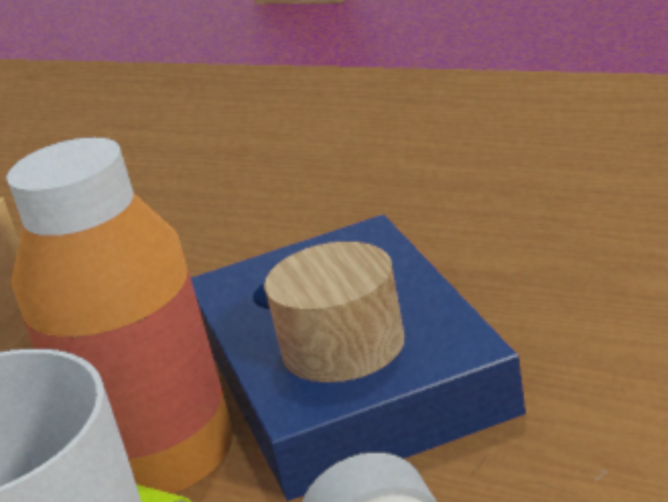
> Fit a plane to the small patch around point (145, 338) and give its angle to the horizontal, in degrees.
90
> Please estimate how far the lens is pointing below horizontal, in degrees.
28
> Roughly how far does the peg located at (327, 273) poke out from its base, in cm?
2.4
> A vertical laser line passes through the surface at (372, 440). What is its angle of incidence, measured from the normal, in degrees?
90
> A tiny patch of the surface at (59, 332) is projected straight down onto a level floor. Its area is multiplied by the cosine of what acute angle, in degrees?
89
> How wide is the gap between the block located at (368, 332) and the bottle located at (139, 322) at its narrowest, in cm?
0.4
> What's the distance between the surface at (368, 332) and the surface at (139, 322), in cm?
6.3
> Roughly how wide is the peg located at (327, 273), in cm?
3.6
